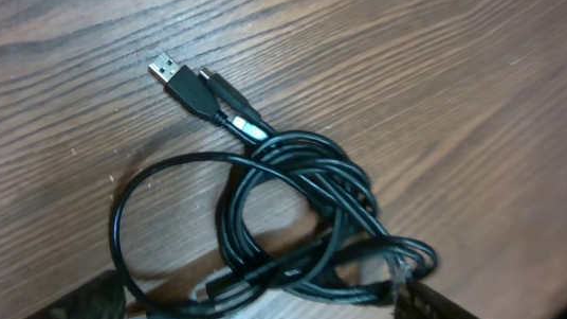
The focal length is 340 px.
### point (x=237, y=248) further than 400 millimeters from cam
No

### Check which of point (x=503, y=34) and point (x=29, y=183) is farther from the camera. Reply in plain English.
Seen from the camera, of point (x=503, y=34) and point (x=29, y=183) the further one is point (x=503, y=34).

### Point (x=237, y=248) from point (x=514, y=272), distance (mm)? Reply in plain English.
From point (x=237, y=248) to point (x=514, y=272) it is 241 millimeters.

### What's the range from the camera to point (x=272, y=248) (mm)? Reply in plain English.
Point (x=272, y=248) is at a depth of 214 millimeters.

### What's the depth of point (x=72, y=24) in this frame (mm)? Reply in plain English.
The distance between the lens and point (x=72, y=24) is 165 millimeters.

